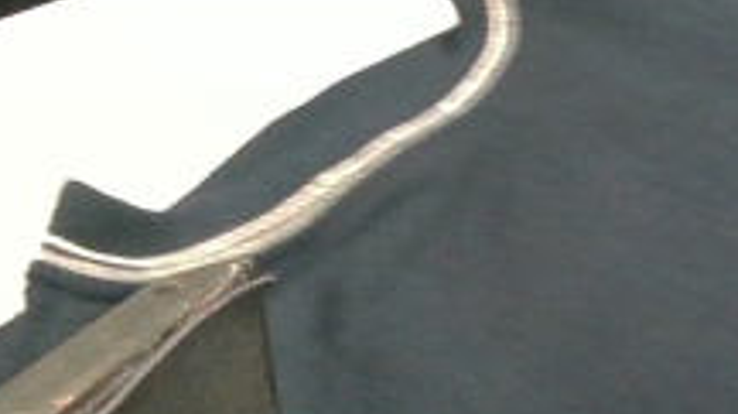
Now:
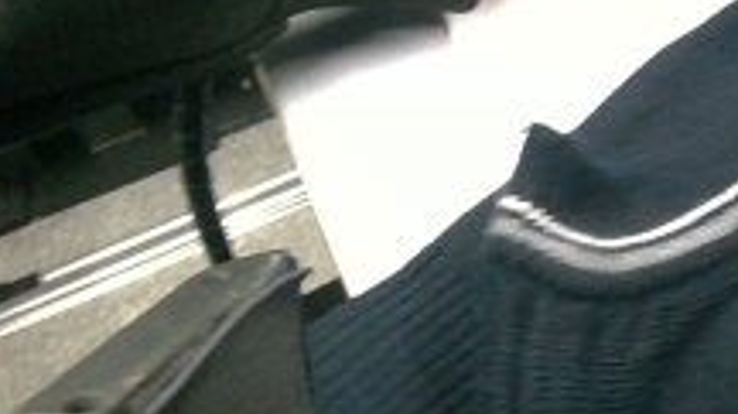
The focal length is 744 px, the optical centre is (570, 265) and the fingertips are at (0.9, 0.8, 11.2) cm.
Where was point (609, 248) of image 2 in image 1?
[146, 264]
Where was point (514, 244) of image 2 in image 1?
[46, 266]
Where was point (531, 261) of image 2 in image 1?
[59, 277]
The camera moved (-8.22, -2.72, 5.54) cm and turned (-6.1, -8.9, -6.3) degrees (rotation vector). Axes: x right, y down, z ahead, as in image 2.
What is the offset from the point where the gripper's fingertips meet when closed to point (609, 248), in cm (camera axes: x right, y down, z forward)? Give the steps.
Same point in image 1: (146, 264)
Lens distortion: small
Corrected for the turn = (146, 264) rotated by (6.1, 8.9, 6.3) degrees = (291, 150)
Parallax in x = 291 - 609 = -318 px
Pixels from centre = 291 - 570 = -279 px
Depth = (focal length * move right - pixels from centre * move ahead) / parallax = (744 * (-8.22) - (-279) * 5.54) / (-318) = (-6115.68 - (-1545.66)) / (-318) = -4570.02 / (-318) = 14.4 cm
Right of the camera = (x - centre x) * depth / focal length = (609 - 570) * 14.4 / 744 = 0.8 cm
Down from the camera = (y - centre y) * depth / focal length = (248 - 265) * 14.4 / 744 = -0.3 cm
Offset = (right, down, depth) - fingertips = (0.8, -0.3, 14.4) - (0.9, 0.8, 11.2) = (-0.1, -1.1, 3.2) cm
Between the fingers? no
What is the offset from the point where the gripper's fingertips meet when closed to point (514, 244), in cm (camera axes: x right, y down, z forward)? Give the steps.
Same point in image 1: (46, 266)
Lens distortion: small
Corrected for the turn = (46, 266) rotated by (6.1, 8.9, 6.3) degrees = (206, 143)
Parallax in x = 206 - 514 = -308 px
Pixels from centre = 206 - 570 = -364 px
Depth = (focal length * move right - pixels from centre * move ahead) / parallax = (744 * (-8.22) - (-364) * 5.54) / (-308) = (-6115.68 - (-2016.56)) / (-308) = -4099.12 / (-308) = 13.3 cm
Right of the camera = (x - centre x) * depth / focal length = (514 - 570) * 13.3 / 744 = -1.0 cm
Down from the camera = (y - centre y) * depth / focal length = (244 - 265) * 13.3 / 744 = -0.4 cm
Offset = (right, down, depth) - fingertips = (-1.0, -0.4, 13.3) - (0.9, 0.8, 11.2) = (-1.9, -1.2, 2.1) cm
Between the fingers? no
